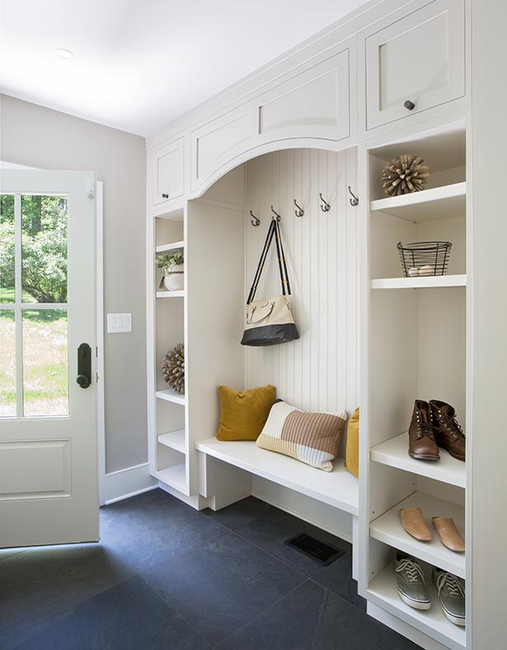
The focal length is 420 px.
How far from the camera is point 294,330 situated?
95.0 inches

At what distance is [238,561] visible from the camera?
7.02 feet

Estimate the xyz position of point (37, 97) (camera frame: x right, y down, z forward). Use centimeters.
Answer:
(-126, -133, 243)

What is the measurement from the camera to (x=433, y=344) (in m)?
1.93

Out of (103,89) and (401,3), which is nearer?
(401,3)

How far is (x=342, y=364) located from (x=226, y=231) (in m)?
1.17

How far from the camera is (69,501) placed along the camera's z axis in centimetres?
230

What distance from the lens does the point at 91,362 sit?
229 cm

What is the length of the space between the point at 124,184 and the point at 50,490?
1.97m

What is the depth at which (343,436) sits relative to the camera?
7.61 ft

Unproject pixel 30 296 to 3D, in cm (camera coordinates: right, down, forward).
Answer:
(-121, -15, 226)

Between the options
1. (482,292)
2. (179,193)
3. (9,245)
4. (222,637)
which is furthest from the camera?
(179,193)

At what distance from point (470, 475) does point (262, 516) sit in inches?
60.6

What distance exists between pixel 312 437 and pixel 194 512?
39.3 inches

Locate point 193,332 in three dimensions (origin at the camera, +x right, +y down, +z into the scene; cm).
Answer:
(-38, 5, 261)

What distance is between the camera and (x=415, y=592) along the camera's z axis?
1.59m

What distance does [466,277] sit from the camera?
141 cm

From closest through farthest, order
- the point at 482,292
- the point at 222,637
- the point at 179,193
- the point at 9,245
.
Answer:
the point at 482,292
the point at 222,637
the point at 9,245
the point at 179,193

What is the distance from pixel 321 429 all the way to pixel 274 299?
2.59 feet

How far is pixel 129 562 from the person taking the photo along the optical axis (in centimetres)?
214

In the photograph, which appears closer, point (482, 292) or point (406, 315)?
point (482, 292)

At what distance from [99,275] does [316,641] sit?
2.32 metres

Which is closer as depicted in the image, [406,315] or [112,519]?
[406,315]
